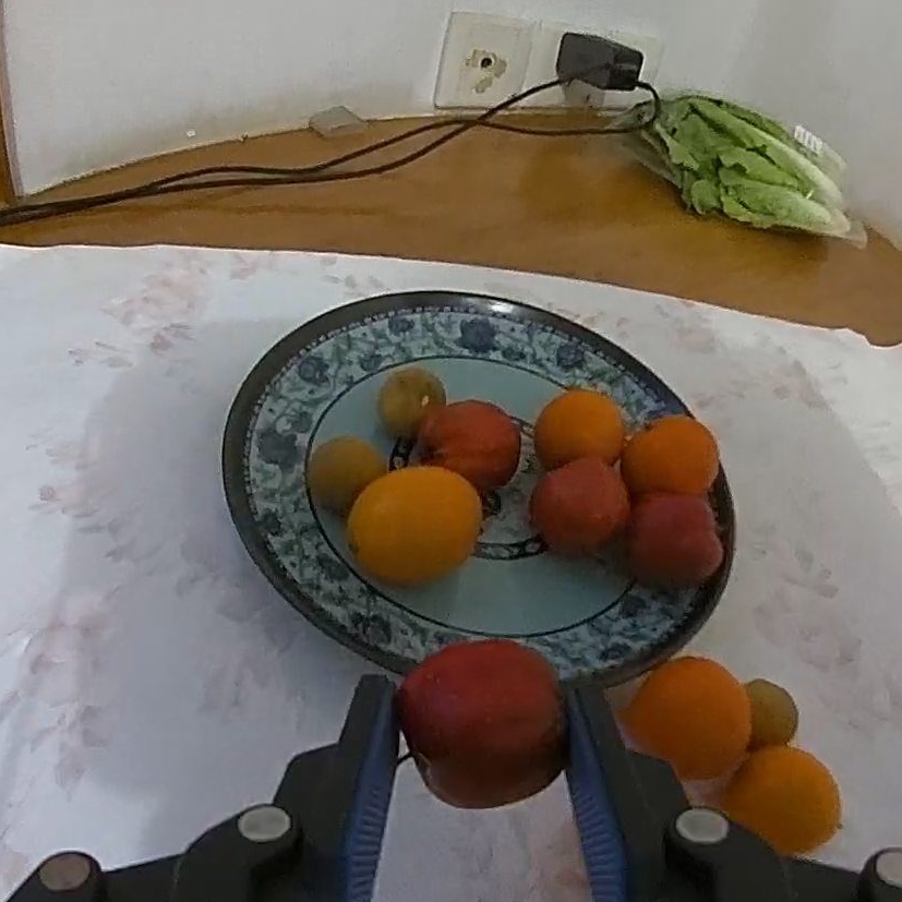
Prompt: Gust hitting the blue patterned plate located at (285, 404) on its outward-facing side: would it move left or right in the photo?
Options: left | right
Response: right

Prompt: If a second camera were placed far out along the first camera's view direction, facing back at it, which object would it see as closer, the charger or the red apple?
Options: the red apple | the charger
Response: the charger

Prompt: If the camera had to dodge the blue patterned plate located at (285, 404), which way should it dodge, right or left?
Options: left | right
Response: right

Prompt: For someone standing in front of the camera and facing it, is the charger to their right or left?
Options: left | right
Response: left

